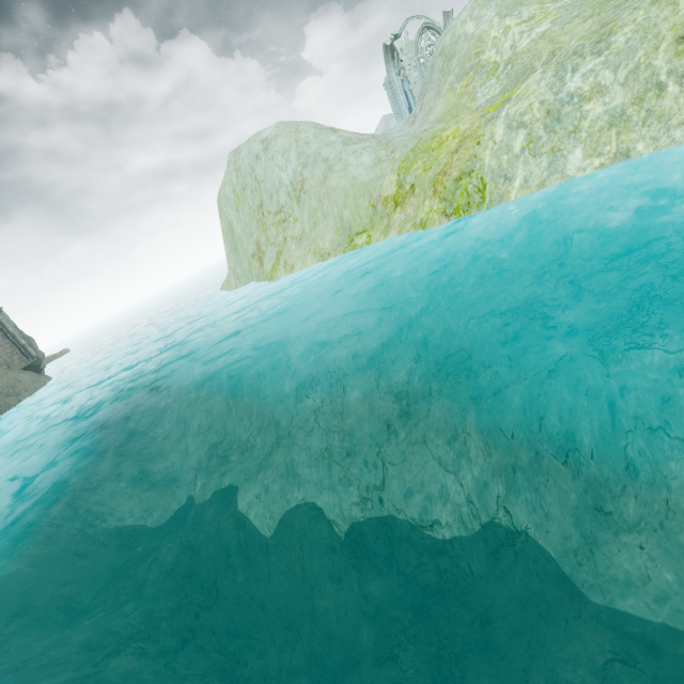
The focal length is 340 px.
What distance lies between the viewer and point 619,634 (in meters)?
6.29

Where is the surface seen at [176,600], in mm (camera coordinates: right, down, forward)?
(-5997, 9375, 12422)

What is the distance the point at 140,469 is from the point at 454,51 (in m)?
28.5

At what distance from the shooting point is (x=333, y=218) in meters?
17.8

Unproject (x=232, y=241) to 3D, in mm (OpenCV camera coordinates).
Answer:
(-7758, -7152, 24219)

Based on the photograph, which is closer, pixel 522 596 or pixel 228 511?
pixel 522 596

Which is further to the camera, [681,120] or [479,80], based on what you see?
[479,80]

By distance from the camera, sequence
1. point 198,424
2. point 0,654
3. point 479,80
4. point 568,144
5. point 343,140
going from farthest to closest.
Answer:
point 198,424 > point 343,140 > point 479,80 > point 0,654 > point 568,144

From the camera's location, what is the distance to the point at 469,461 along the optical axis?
373 inches

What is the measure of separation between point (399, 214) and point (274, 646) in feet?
55.5

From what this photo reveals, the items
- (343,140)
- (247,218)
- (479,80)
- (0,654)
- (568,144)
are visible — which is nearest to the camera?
(568,144)

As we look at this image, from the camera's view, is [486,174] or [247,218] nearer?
[486,174]

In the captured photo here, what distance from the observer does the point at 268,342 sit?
17.9 metres

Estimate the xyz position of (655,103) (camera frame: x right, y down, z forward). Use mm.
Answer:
(8126, -6188, 8859)

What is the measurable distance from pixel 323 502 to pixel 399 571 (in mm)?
3139

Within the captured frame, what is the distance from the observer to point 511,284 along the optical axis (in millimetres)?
10312

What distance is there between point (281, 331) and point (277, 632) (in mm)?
11879

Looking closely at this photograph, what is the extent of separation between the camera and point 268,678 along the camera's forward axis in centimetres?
1072

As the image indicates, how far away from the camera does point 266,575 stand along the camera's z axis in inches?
490

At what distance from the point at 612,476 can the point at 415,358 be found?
6.42 m

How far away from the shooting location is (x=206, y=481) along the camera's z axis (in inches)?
636

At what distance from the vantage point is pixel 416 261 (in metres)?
13.1

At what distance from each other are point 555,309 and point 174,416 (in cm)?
2413
